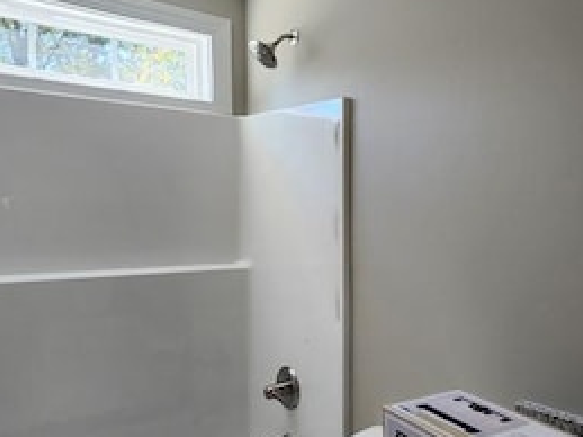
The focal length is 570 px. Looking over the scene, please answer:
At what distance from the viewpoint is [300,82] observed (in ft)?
7.68

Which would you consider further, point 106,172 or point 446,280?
point 106,172

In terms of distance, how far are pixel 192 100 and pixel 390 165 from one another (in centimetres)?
121

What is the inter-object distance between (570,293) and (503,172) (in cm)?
38

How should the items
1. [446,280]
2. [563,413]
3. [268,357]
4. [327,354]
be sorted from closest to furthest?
1. [563,413]
2. [446,280]
3. [327,354]
4. [268,357]

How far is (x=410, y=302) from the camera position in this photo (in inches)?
70.0

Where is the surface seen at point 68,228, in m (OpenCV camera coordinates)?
(-0.77, 0.05, 2.46)

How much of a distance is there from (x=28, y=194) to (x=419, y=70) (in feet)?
4.90

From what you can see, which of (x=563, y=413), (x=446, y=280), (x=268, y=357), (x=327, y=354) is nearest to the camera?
(x=563, y=413)

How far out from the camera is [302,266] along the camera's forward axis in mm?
2281

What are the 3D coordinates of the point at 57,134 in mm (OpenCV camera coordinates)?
(-790, -291, 2434)

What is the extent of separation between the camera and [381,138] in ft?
6.21

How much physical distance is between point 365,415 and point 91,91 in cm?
167

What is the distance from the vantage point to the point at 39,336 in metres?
2.36

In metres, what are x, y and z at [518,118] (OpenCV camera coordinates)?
(0.59, -0.26, 1.41)

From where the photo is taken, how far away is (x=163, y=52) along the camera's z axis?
2.74 meters

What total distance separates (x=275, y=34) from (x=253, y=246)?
90 cm

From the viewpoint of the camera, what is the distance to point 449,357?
64.2 inches

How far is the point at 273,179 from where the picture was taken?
8.14ft

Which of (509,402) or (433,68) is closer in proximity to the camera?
(509,402)

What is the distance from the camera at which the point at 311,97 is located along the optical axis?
89.2 inches

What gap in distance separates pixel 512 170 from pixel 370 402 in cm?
100

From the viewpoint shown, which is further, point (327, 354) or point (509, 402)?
point (327, 354)
